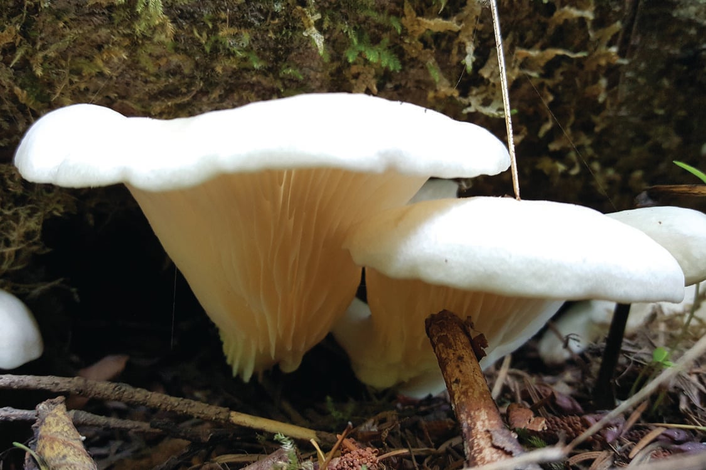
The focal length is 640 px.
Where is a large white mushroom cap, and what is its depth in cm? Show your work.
Position in the image: (262, 199)
Endpoints: (18, 168), (506, 168)
Size in pixels = 506 − 18 = 488 px
Actual size ≈ 9.5 cm
Distance = focal length × actual size ÷ size in pixels = 640 × 9.5 ÷ 488 = 12.5 cm
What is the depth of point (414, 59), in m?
0.17
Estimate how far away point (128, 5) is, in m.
0.15
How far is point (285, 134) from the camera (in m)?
0.10
